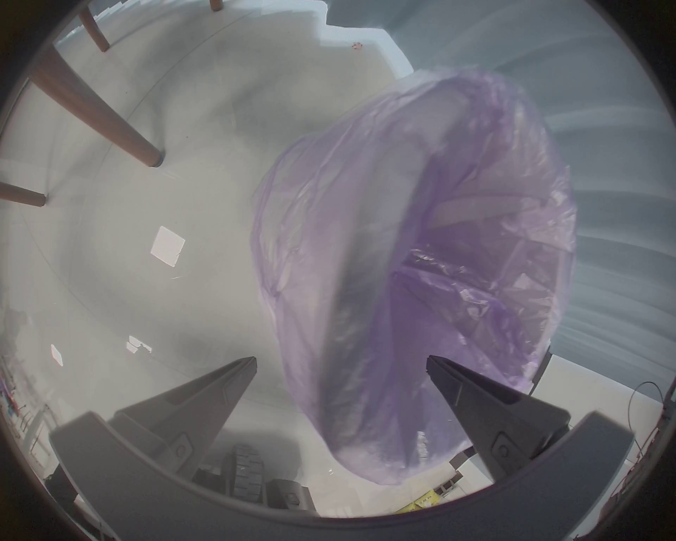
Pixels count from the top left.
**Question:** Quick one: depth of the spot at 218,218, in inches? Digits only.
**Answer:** 8.6

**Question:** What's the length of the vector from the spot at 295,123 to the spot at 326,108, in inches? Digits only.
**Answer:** 2.4

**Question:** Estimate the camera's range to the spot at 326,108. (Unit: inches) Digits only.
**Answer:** 9.2

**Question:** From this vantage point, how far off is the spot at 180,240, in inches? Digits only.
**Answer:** 8.0

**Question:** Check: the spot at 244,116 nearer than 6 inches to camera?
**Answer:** No.

